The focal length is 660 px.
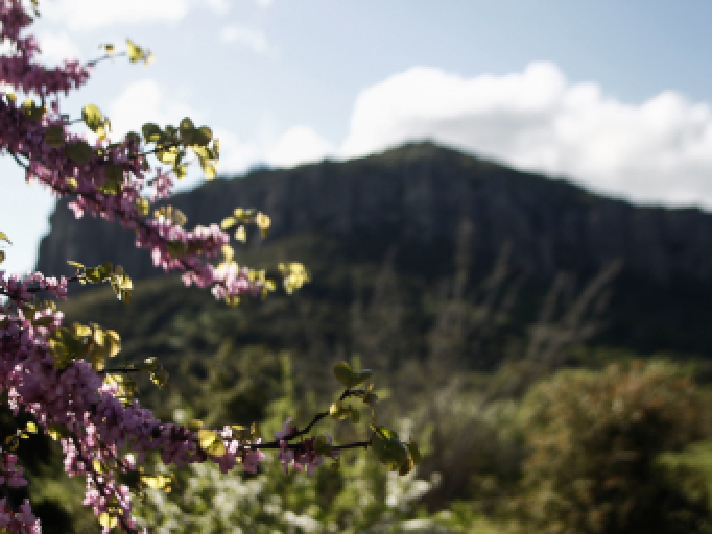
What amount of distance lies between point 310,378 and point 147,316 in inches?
1246

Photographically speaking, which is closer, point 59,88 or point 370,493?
point 59,88

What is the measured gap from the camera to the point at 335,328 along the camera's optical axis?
133 feet

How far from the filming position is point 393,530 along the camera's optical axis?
534cm

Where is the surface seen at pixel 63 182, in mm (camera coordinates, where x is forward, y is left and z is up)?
(2332, 1028, 294)

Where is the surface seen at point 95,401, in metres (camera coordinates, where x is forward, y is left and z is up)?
(1.37, 0.55, -0.29)

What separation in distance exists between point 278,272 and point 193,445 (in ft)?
5.00

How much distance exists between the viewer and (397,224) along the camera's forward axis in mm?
76574

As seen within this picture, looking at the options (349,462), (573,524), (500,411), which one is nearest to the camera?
(573,524)

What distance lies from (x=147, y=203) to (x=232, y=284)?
0.50m

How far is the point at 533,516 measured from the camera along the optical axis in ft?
19.3

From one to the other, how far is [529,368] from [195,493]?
714 centimetres

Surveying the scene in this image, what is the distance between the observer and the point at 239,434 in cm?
154

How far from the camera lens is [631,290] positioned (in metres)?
77.2

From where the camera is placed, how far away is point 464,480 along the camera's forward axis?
31.7ft

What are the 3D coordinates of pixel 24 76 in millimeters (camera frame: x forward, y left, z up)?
(2753, 1365, 779)

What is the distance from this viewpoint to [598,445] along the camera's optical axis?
558cm

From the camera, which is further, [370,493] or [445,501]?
[445,501]

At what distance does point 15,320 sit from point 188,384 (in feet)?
39.4

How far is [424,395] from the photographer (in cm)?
1068

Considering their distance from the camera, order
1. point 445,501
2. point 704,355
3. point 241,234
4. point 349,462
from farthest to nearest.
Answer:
point 704,355 → point 445,501 → point 349,462 → point 241,234

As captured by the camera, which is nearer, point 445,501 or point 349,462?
point 349,462

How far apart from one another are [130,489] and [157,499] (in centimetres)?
287
